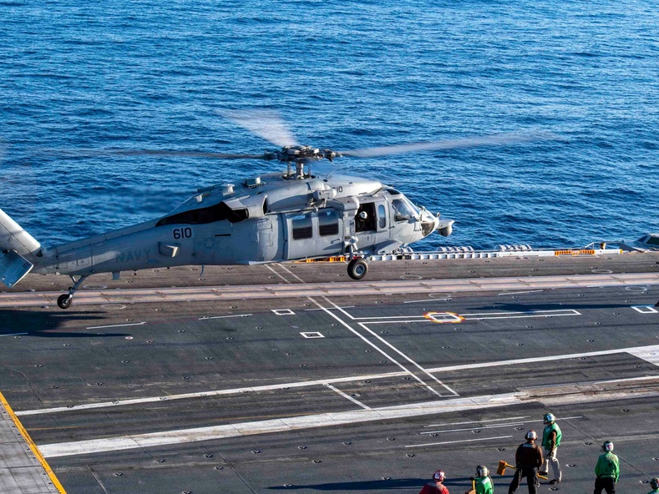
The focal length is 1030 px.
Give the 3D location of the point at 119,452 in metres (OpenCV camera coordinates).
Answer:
(-5.75, 5.62, 28.20)

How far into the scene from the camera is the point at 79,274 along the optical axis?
3683 centimetres

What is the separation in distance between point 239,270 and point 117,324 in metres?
8.82

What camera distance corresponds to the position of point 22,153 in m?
77.0

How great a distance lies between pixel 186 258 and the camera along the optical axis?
37.6 metres

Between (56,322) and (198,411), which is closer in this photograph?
(198,411)

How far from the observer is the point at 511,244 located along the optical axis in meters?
71.4

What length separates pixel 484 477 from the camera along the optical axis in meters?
23.3

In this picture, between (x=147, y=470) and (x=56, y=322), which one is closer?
(x=147, y=470)

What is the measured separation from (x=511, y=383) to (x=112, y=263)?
1456 centimetres

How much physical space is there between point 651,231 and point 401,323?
4119cm

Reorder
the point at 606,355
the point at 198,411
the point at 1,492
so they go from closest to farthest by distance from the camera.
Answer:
the point at 1,492 → the point at 198,411 → the point at 606,355

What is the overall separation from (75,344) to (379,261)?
18.0 m

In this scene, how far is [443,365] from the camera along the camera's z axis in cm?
3605

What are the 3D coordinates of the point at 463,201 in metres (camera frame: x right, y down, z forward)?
(10.06, -3.41, 77.41)

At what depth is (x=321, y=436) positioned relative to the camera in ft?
98.6

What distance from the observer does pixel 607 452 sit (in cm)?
2481

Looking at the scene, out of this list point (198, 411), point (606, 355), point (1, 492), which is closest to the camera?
point (1, 492)

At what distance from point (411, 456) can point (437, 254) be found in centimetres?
2428

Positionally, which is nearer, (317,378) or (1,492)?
(1,492)

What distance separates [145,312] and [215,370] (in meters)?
6.48

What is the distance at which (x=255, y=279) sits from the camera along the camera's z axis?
4493 centimetres

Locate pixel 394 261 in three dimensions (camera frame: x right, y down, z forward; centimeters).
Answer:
(314, 70, 4984)
